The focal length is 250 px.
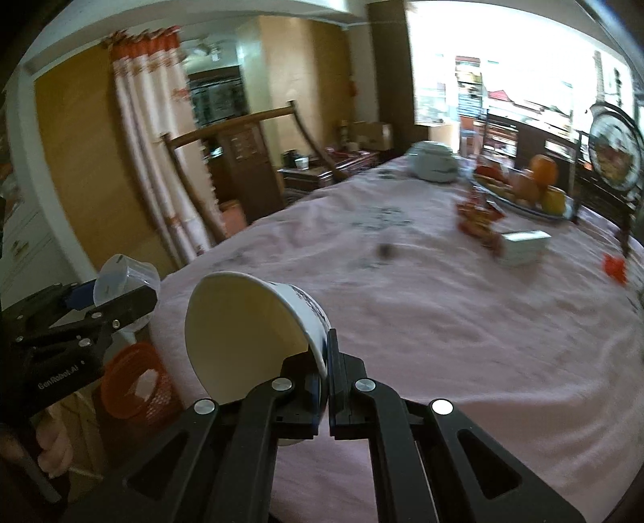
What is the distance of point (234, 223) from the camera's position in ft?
7.91

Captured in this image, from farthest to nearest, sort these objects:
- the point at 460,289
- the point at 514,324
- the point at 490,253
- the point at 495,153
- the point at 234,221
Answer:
1. the point at 495,153
2. the point at 234,221
3. the point at 490,253
4. the point at 460,289
5. the point at 514,324

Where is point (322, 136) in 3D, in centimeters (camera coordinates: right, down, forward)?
(-1.4, -129.8, 208.0)

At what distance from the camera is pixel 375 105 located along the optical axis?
2.05 meters

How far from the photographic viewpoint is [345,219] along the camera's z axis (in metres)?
0.41

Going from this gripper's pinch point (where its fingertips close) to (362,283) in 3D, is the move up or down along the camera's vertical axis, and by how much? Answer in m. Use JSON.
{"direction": "up", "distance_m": 0.026}

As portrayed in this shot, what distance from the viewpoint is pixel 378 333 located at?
0.24m

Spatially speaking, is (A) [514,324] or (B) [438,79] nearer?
(A) [514,324]

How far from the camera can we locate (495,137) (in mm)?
2708

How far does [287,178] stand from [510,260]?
1.83 metres

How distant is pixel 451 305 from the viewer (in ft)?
0.82

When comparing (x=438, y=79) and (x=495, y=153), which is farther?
(x=495, y=153)

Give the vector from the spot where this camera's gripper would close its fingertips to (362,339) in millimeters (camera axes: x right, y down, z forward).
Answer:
(36, 28, 105)

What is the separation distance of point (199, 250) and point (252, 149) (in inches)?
44.12

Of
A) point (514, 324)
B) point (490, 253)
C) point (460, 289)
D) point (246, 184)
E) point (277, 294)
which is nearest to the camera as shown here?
point (277, 294)

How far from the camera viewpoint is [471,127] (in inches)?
112.69

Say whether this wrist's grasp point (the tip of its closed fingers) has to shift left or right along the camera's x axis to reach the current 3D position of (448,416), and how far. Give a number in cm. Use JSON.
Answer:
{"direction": "right", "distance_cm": 3.7}

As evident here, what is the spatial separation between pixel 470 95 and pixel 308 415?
552.1 cm

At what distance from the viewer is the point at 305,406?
72 mm

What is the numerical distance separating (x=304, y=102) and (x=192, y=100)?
2.27 m

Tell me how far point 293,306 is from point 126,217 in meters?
1.63

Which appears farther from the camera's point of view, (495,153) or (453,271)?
(495,153)

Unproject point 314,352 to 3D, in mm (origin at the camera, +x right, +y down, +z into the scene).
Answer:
(-3, 30, 90)

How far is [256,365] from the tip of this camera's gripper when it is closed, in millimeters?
39

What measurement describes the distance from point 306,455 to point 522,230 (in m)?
0.49

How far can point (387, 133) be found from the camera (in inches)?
79.24

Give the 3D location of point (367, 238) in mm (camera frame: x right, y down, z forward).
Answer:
(64, -52, 360)
